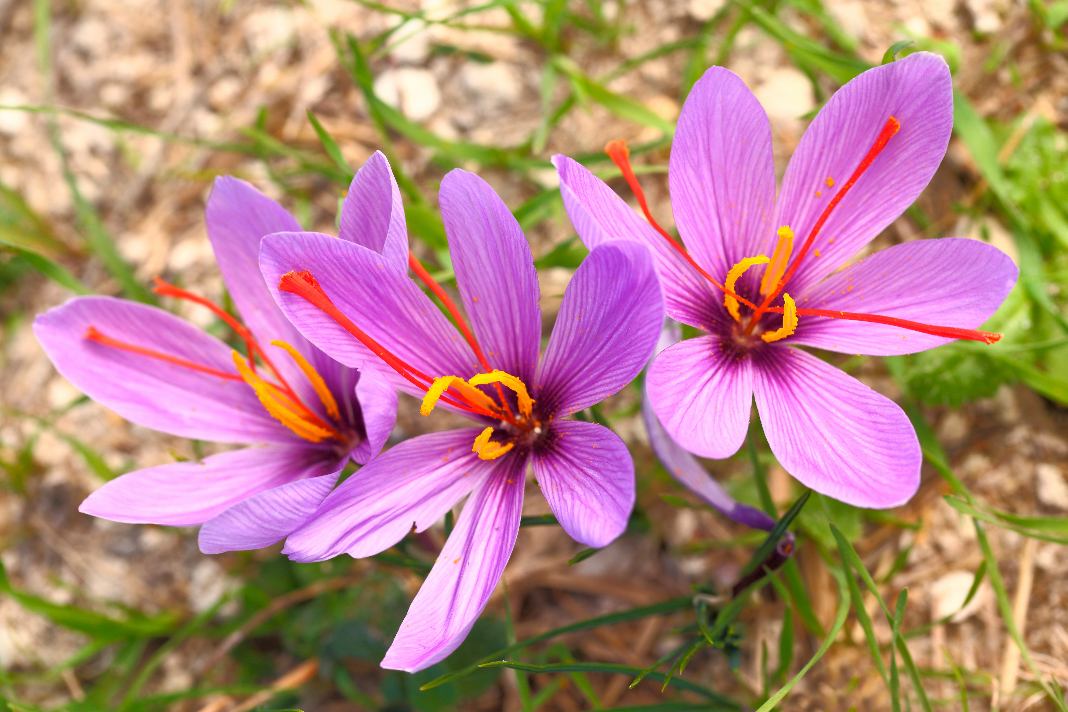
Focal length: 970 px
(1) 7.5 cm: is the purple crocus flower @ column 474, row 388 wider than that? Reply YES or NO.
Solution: NO
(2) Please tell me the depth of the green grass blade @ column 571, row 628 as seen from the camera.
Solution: 11.4 cm
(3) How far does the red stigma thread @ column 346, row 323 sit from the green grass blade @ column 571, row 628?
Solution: 4.5 cm
